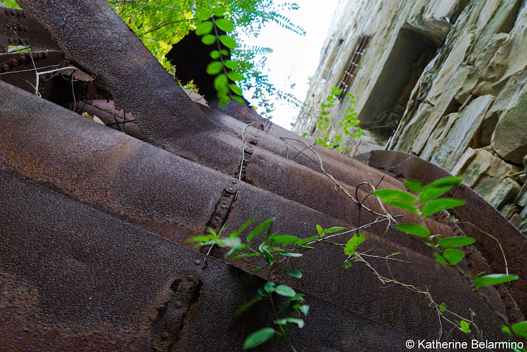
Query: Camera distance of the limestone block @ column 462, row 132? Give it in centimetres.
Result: Roughly 202.5 cm from the viewpoint.
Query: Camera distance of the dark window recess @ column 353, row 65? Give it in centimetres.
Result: Roughly 454.2 cm from the viewpoint.
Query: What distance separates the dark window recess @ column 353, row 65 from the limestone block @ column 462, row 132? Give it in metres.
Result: It's about 2.732 m.
